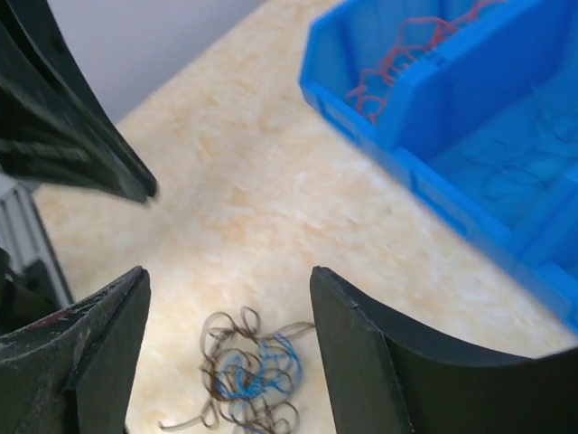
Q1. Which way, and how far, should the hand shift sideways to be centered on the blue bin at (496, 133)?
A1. Right: 0.261 m

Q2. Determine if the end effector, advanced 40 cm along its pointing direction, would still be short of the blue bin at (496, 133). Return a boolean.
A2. False

